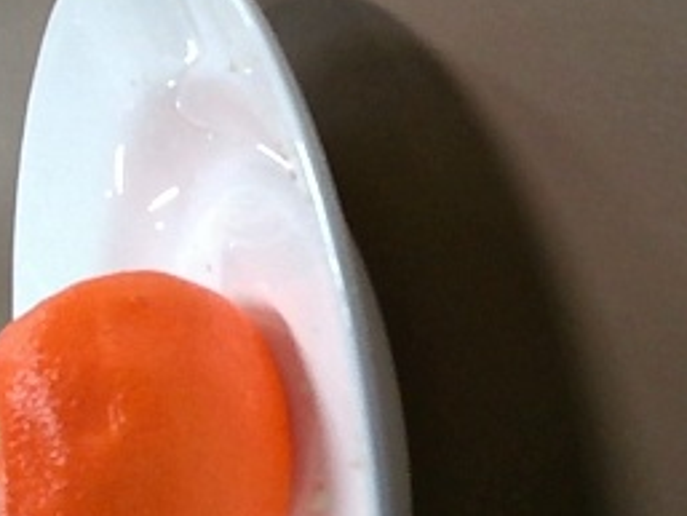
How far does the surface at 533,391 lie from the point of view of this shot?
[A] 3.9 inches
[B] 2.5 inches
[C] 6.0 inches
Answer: [C]
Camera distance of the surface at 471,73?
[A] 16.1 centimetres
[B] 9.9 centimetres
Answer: [A]
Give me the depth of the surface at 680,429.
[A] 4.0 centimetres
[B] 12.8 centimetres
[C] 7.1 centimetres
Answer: [B]
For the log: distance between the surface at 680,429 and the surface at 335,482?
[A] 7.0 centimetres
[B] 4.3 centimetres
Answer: [A]
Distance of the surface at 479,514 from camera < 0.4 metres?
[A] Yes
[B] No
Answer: [A]
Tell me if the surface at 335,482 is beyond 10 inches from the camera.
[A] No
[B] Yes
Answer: [A]
